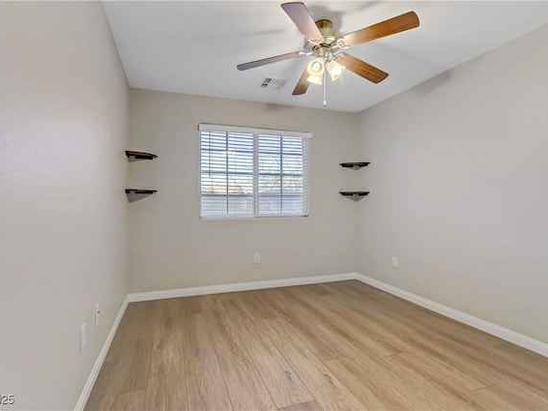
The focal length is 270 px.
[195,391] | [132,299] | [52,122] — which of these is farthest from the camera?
[132,299]

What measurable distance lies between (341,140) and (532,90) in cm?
218

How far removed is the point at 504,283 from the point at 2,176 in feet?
10.9

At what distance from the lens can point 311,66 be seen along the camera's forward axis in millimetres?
2094

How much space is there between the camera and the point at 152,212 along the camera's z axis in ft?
10.6

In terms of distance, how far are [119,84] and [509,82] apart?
347 centimetres

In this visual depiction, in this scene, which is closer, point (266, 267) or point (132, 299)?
point (132, 299)

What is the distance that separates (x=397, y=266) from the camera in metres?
3.47

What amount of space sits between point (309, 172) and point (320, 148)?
15.9 inches

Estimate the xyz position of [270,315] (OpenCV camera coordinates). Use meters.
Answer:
(-0.04, 1.13, 2.79)

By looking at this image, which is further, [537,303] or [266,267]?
[266,267]

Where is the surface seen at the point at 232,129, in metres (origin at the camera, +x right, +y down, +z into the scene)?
(-0.55, -1.00, 3.56)

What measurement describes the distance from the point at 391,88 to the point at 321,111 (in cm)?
101

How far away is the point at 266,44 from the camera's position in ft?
7.75

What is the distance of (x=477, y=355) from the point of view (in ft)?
6.92

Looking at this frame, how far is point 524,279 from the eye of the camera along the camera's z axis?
2271mm

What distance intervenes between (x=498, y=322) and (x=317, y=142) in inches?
112

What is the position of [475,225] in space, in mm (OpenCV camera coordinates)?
(1912, 193, 2625)

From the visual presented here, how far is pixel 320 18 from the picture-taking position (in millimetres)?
2033

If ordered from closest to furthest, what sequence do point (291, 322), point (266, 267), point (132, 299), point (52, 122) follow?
point (52, 122) < point (291, 322) < point (132, 299) < point (266, 267)

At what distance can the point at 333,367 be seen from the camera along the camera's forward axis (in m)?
1.93

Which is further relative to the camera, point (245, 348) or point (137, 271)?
point (137, 271)

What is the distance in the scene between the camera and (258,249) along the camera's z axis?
12.1 ft
